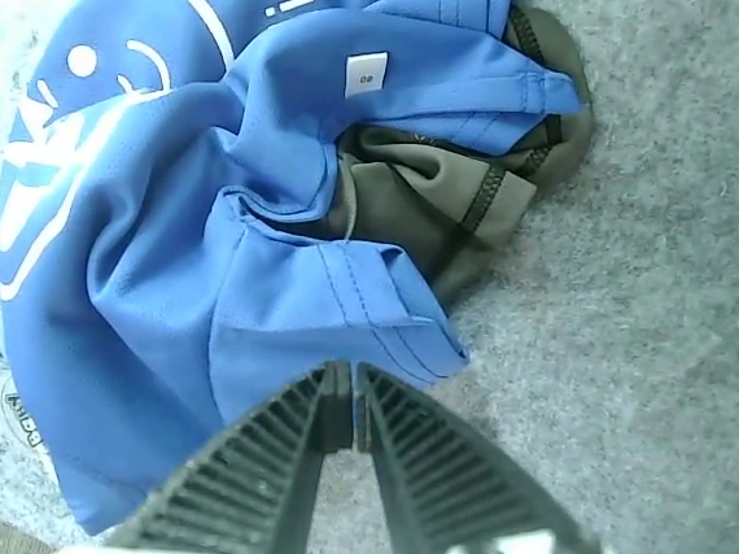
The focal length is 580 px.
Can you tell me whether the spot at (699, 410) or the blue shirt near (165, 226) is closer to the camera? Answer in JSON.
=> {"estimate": "blue shirt near (165, 226)"}
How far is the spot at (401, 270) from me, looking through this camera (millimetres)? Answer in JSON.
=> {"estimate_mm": 181}
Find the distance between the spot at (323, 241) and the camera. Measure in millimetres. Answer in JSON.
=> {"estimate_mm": 185}
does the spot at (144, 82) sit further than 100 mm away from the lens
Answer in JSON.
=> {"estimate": true}
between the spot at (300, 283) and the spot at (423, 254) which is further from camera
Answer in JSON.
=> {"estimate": "spot at (423, 254)"}
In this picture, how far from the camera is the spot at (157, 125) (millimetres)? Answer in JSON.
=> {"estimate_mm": 169}
